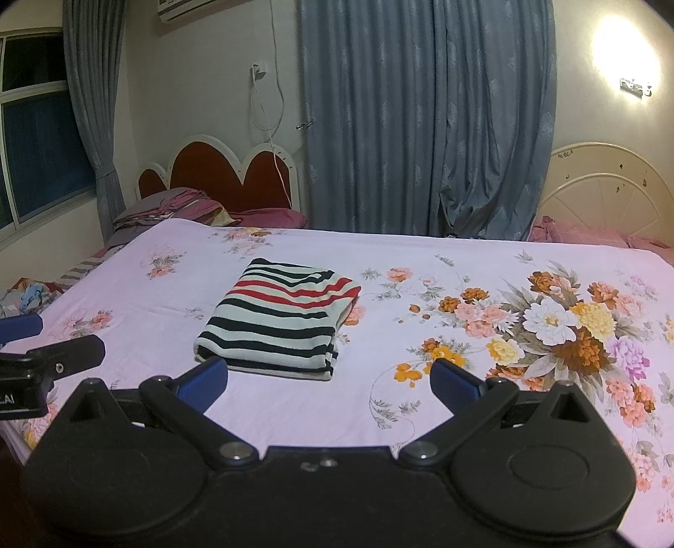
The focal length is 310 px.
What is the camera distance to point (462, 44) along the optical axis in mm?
1208

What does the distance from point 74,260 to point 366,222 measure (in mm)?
2026

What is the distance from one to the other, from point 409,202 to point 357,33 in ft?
3.475

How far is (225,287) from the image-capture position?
649mm

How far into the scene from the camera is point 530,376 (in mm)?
377

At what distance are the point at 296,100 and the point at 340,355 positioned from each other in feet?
5.775

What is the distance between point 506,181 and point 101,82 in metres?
2.768

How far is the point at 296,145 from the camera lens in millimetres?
1813

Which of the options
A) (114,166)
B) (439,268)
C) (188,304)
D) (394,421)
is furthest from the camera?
(114,166)

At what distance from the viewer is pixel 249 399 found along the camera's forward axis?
0.390m

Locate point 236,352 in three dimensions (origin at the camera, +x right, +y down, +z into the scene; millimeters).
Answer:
(-137, 97, 435)

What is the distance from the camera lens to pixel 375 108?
1.545 m

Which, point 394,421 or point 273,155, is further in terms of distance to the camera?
point 273,155

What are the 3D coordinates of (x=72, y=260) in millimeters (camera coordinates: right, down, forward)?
(-1782, -172, 1614)

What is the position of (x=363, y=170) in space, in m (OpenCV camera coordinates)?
(0.194, -0.662, 1.725)

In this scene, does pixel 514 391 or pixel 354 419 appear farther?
pixel 354 419

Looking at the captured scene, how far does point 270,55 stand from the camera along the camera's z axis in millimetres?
1556

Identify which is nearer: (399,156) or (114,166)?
(399,156)

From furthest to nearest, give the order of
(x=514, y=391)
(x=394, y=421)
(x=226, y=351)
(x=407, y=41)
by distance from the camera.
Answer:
(x=407, y=41) → (x=226, y=351) → (x=394, y=421) → (x=514, y=391)

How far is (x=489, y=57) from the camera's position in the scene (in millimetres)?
1163

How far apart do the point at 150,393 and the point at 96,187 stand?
2.481 metres

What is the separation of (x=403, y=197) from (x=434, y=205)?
188mm

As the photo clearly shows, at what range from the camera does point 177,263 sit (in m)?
0.748
